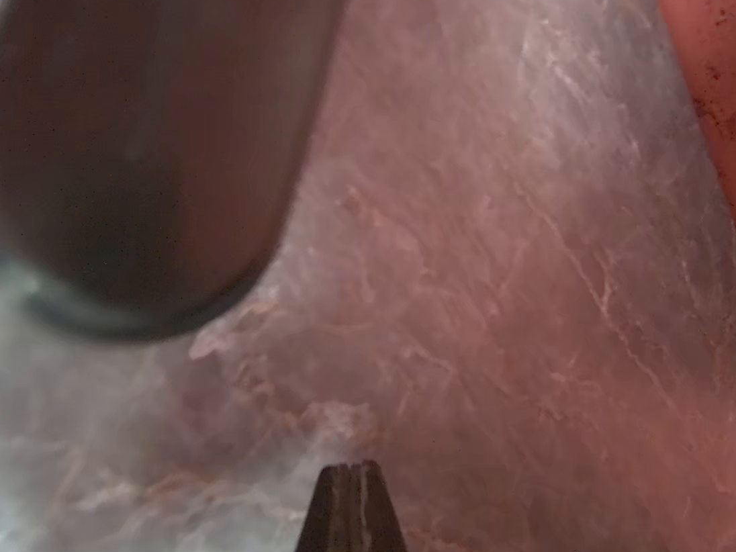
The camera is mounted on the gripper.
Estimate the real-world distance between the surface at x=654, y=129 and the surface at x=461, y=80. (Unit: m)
Looks like 0.099 m.
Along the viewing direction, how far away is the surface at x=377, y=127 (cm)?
It's roughly 11.5 cm from the lens.
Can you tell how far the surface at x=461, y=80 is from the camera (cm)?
Close to 12.8 cm.
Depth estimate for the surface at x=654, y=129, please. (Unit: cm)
Approximately 17.8 cm.
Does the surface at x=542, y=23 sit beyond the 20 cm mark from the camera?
no
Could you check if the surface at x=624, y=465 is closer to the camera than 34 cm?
yes
